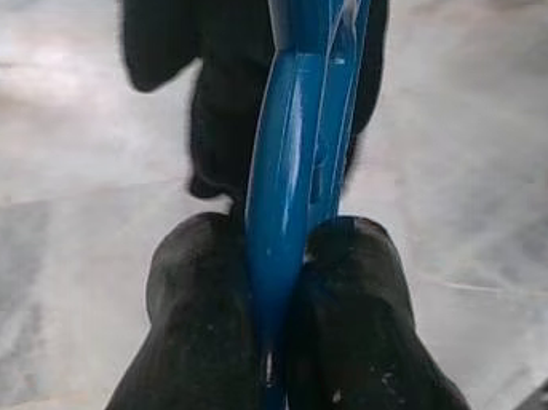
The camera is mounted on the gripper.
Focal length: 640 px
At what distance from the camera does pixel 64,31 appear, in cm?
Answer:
roughly 85.0 centimeters
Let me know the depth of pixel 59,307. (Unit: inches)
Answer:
roughly 29.3 inches
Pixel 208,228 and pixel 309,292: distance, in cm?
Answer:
roughly 1.8 centimeters
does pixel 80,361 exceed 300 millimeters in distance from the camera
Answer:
yes
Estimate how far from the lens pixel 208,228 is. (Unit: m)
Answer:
roughly 0.088 meters
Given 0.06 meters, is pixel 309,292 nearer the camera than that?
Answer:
no
